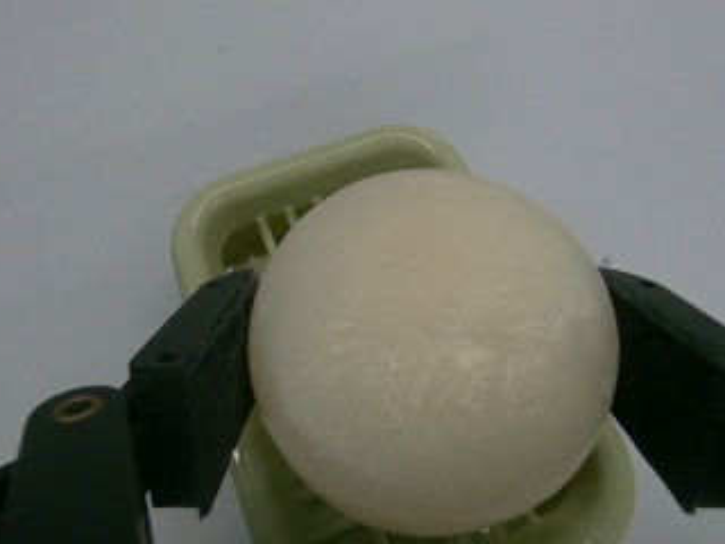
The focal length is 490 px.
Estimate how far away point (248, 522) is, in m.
0.104
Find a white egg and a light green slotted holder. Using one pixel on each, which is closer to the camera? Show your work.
White egg: at (433, 343), depth ≈ 7.2 cm
Light green slotted holder: at (239, 216), depth ≈ 13.9 cm
Compare the depths: 7.2 < 13.9
Closer: white egg
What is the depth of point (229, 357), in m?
0.078
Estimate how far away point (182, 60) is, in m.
0.195
